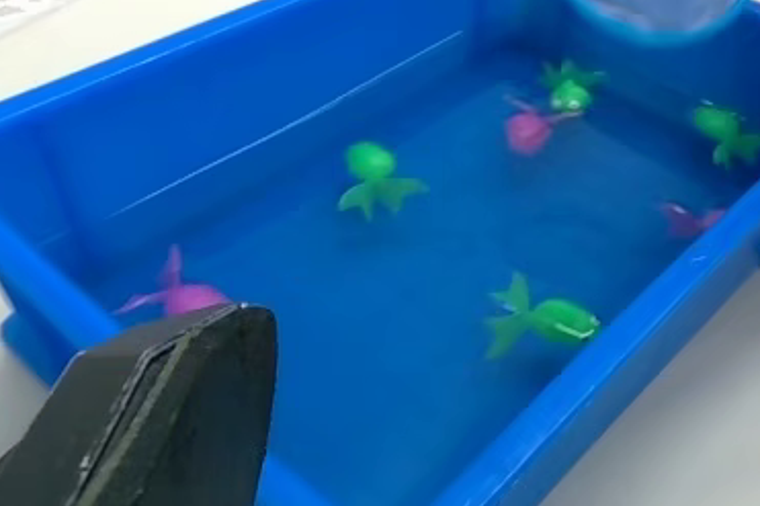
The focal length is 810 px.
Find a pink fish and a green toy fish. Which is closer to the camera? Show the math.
Pink fish: at (179, 291), depth: about 26.9 cm
Green toy fish: at (722, 123), depth: about 34.8 cm
Depths: 26.9 < 34.8
Answer: pink fish
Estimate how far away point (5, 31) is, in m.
0.404
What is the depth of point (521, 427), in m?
0.185
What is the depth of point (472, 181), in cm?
33.4
